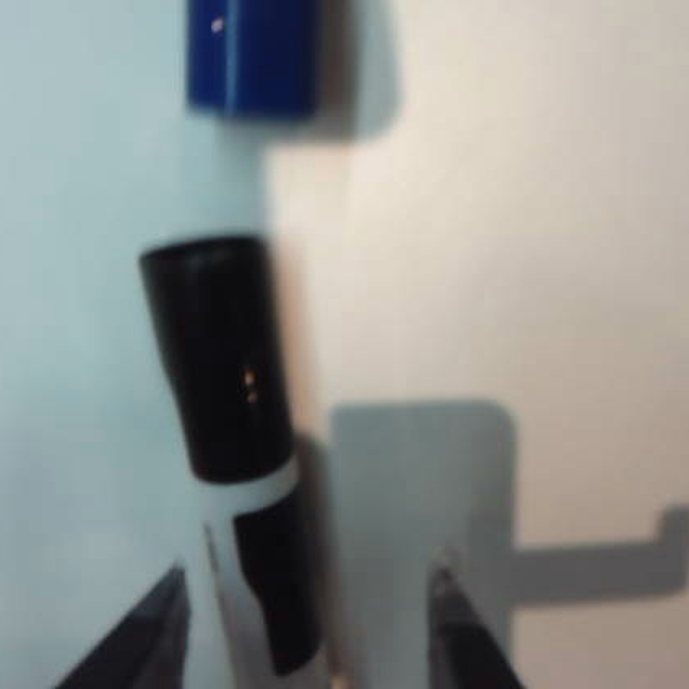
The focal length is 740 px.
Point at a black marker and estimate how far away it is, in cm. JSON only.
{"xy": [210, 298], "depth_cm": 9.7}
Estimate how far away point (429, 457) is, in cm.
12.0
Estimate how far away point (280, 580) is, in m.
0.109
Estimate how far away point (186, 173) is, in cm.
10.2
